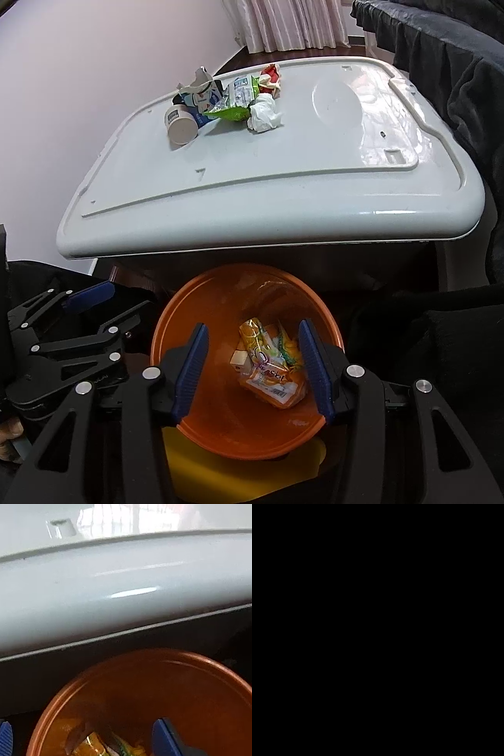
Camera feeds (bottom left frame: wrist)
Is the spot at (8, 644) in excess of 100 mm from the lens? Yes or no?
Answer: Yes.
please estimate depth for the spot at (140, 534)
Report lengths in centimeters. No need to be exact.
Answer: Around 22 cm.
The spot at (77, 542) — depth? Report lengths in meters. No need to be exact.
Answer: Around 0.20 m.
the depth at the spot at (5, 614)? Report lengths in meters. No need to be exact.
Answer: Around 0.16 m.
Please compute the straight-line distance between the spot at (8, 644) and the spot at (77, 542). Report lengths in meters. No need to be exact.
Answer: Around 0.09 m.
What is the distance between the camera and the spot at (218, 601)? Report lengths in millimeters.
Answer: Around 205 mm.
